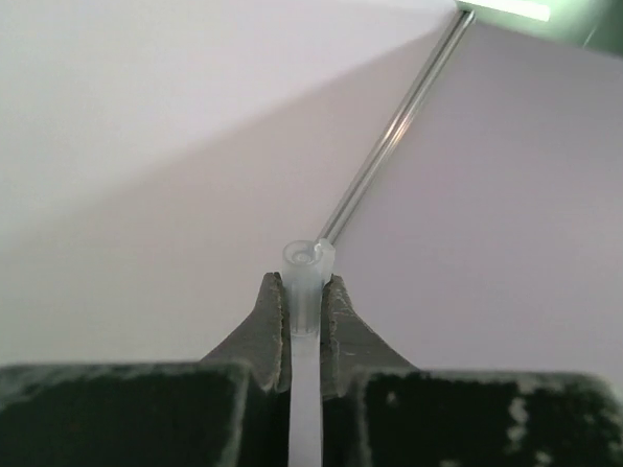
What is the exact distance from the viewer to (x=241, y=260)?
0.805m

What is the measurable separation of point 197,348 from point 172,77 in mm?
491

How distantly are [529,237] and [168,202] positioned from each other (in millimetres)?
588

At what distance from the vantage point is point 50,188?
512mm

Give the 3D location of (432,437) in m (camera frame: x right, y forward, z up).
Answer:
(0.009, 0.032, -0.014)

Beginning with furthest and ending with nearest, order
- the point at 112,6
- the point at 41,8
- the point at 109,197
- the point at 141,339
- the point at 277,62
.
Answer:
1. the point at 141,339
2. the point at 277,62
3. the point at 109,197
4. the point at 112,6
5. the point at 41,8

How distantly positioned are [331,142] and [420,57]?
0.281m

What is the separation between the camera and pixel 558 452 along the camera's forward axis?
0.101 ft

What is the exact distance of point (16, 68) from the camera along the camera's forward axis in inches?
17.27

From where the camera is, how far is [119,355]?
0.708m

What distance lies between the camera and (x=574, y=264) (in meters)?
0.715

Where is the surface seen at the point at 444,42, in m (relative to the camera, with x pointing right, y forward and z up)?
(0.281, 0.937, 0.403)

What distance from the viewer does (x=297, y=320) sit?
4.76 inches

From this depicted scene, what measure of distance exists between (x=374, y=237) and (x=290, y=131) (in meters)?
0.289

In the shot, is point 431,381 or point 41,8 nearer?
point 431,381

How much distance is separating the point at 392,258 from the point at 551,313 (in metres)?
0.288

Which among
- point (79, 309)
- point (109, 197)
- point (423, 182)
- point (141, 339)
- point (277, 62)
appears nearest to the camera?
point (109, 197)

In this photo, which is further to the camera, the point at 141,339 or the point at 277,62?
the point at 141,339

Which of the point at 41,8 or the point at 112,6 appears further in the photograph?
the point at 112,6

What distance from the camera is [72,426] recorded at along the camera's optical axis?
0.105 feet

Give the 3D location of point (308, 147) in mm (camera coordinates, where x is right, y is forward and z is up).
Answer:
(-4, 790, 151)

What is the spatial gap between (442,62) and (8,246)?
2.737 ft

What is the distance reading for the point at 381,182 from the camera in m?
0.925
